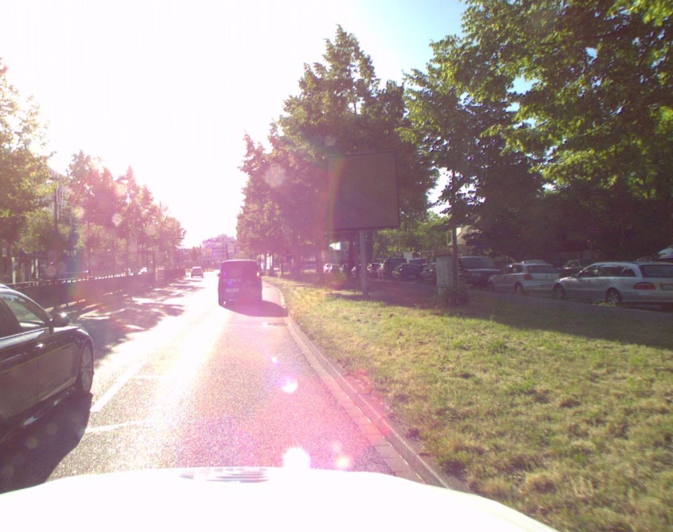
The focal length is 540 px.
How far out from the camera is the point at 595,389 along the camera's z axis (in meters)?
6.17

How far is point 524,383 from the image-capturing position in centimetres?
604

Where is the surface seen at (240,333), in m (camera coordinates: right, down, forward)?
(-2.30, 1.58, 12.39)

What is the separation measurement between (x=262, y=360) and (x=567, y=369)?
14.1 feet

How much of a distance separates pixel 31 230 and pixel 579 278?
127 feet

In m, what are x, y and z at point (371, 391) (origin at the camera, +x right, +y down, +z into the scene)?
(0.33, 1.40, 6.28)

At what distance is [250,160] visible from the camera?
3363 cm

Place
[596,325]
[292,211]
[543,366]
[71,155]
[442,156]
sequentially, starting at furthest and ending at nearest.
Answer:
[292,211] > [71,155] > [442,156] > [596,325] > [543,366]

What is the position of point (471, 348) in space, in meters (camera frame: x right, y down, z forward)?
(1.88, 1.21, 8.63)

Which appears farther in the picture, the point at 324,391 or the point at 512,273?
the point at 512,273

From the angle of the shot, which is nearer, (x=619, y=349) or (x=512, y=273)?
(x=619, y=349)

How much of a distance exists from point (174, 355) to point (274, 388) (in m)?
3.10

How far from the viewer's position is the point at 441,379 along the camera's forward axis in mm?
6583

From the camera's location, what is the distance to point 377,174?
1955cm

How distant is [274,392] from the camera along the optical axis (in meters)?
6.62

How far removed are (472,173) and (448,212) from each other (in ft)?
7.72

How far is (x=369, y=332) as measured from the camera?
1067 cm

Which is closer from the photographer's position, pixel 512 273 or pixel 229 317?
pixel 229 317

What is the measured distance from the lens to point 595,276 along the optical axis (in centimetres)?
1962

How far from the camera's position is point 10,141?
13.8 meters

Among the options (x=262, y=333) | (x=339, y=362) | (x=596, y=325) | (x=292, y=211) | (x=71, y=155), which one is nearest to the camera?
(x=339, y=362)

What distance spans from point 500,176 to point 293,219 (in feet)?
74.1

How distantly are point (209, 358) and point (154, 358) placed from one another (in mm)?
941
